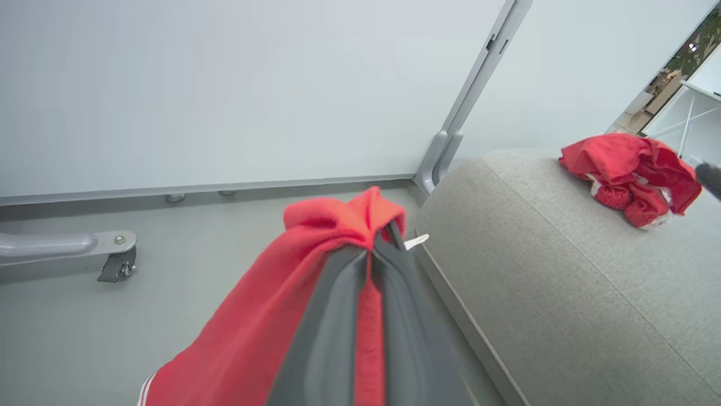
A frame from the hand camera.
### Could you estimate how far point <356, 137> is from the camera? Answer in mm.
673 mm

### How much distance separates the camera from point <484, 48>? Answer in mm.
654 mm

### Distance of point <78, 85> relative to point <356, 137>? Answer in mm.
500 mm

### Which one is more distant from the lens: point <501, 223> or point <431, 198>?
Point <431, 198>

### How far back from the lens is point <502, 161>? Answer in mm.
504 mm

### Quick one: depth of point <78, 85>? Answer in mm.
381 mm

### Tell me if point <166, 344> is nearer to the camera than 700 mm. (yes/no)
Yes

